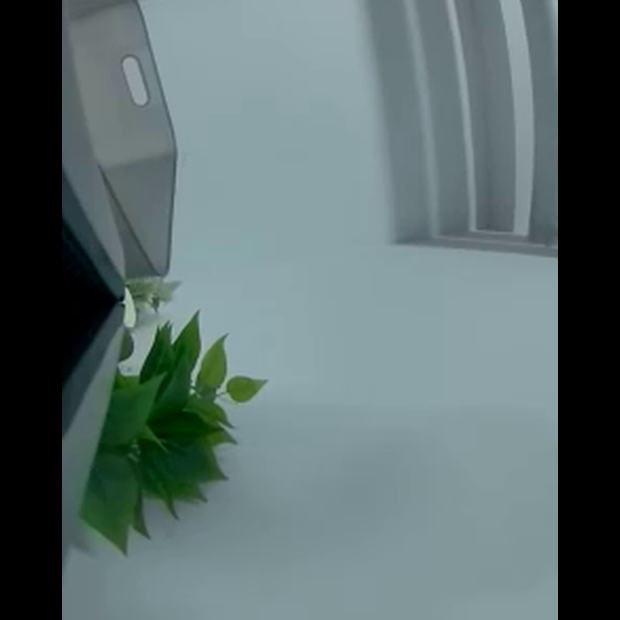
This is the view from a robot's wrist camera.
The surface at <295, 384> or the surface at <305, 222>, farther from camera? surface at <305, 222>
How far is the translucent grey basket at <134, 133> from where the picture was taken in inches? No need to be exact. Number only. 17
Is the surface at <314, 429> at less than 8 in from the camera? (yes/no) No.
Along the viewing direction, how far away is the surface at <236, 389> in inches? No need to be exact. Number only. 13
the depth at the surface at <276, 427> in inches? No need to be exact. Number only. 15
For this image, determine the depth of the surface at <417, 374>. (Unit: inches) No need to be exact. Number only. 18
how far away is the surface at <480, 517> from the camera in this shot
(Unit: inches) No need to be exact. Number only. 10
